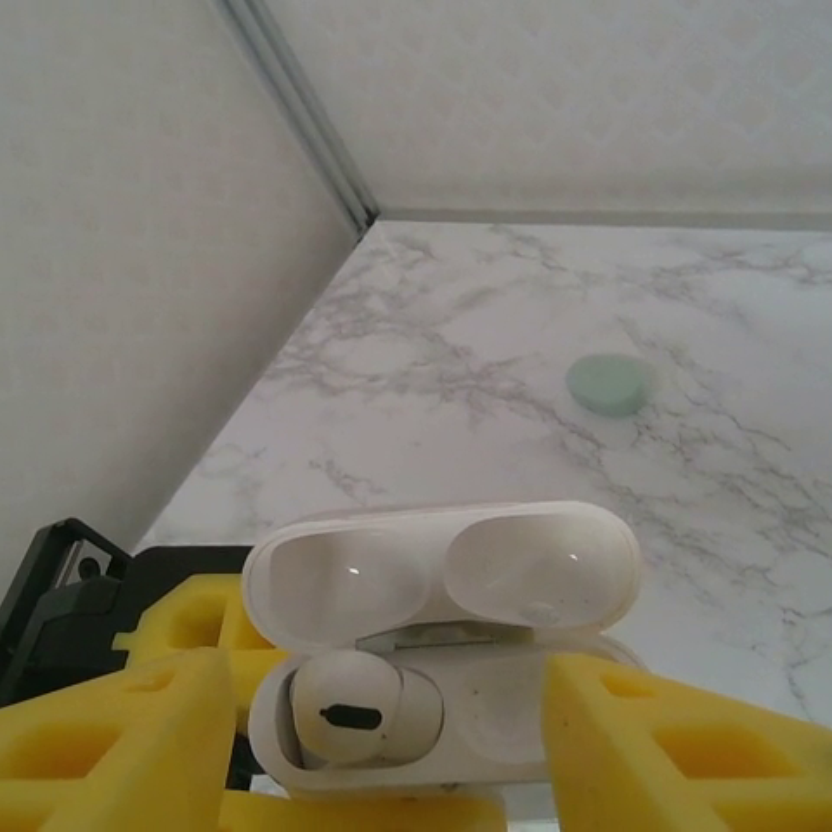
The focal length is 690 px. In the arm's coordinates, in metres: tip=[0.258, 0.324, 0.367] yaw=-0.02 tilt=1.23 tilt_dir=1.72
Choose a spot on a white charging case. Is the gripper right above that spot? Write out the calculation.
White charging case: at (524, 737)
Where the gripper would land: (412, 701)
Offset right in the image ≈ 0.013 m
Offset up in the image ≈ -0.004 m
Image right, in the arm's axes = (cos(yaw), sin(yaw)) = (cos(-0.02), sin(-0.02)) = (1.000, -0.020)
Image up, in the arm's axes = (-sin(yaw), cos(yaw)) = (0.020, 1.000)
Move = offset right · image right + offset up · image up = 0.013 · (1.000, -0.020) + (-0.004) · (0.020, 1.000) = (0.013, -0.004) m
New position = tip + move = (0.258, 0.324) + (0.013, -0.004) = (0.271, 0.320) m
Length of the move = √(0.013² + (-0.004)²) = 0.014 m
Lined up (within 0.02 m)? 0.014 < 0.02, so yes
